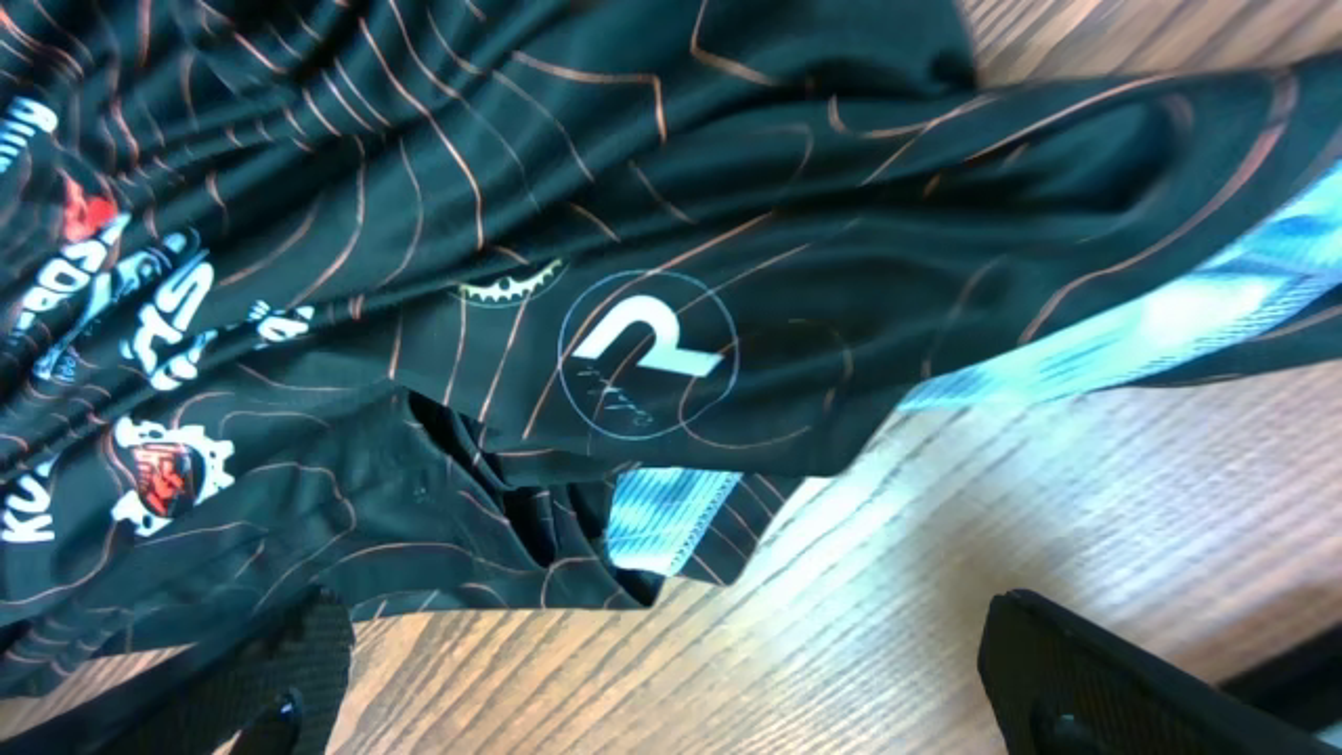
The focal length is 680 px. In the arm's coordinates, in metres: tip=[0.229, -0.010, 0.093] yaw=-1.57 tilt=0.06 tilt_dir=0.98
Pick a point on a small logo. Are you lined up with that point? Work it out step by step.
Small logo: pixel (651, 368)
Going straight down, the gripper lands at: (682, 386)
Offset right in the image ≈ -0.008 m
Offset up in the image ≈ 0.004 m
Image right, in the arm's axes = (cos(yaw), sin(yaw)) = (cos(-1.57), sin(-1.57)) = (0.001, -1.000)
Image up, in the arm's axes = (-sin(yaw), cos(yaw)) = (1.000, 0.001)
Move = offset right × image right + offset up × image up = -0.008 × (0.001, -1.000) + 0.004 × (1.000, 0.001) = (0.004, 0.008) m
Target = tip + move = (0.229, -0.010) + (0.004, 0.008) = (0.233, -0.002) m
Distance to move = √(0.004² + 0.008²) = 0.009 m
Lined up (within 0.02 m)? 0.009 < 0.02, so yes
